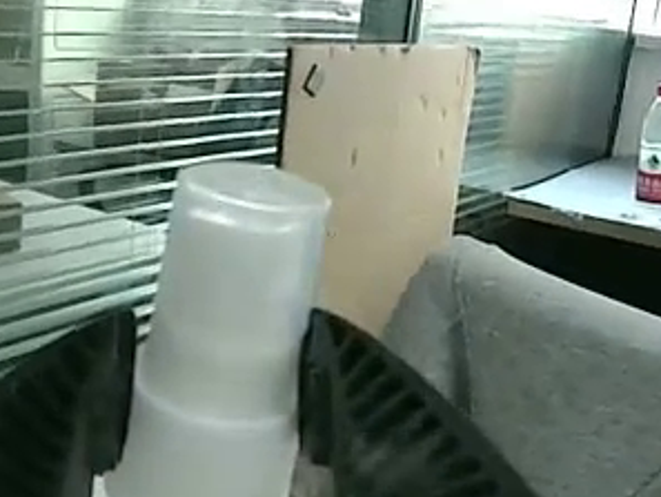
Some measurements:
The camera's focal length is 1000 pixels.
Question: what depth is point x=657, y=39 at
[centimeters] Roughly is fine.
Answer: Around 204 cm.

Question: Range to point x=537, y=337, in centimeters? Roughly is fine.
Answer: 55 cm from the camera.

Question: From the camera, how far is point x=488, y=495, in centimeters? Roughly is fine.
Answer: About 10 cm.

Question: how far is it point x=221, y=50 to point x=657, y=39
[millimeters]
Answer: Around 1273 mm.

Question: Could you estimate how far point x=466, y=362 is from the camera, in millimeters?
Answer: Its depth is about 576 mm.

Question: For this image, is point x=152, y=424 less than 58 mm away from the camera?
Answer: no

